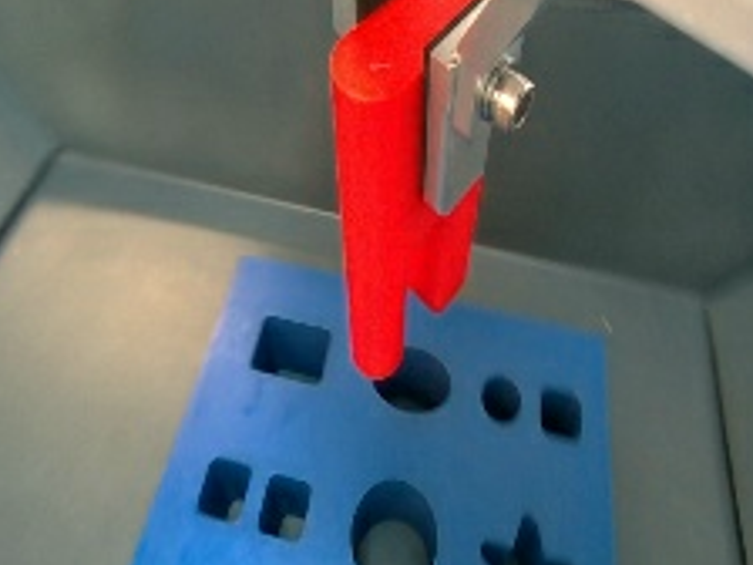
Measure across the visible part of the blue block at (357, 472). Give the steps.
Real size ≈ 23.4 cm
Opposite edges: (166, 472), (610, 472)
Size in pixels = 610 − 166 = 444 px
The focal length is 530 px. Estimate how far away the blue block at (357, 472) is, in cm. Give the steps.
Depth = focal length × real size / size in pixels = 530 × 23.4 / 444 = 27.9 cm
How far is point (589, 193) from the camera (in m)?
0.38
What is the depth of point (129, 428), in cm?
33.7
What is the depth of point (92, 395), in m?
0.35
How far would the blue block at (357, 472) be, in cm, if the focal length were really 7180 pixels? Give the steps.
Depth = focal length × real size / size in pixels = 7180 × 23.4 / 444 = 378.4 cm
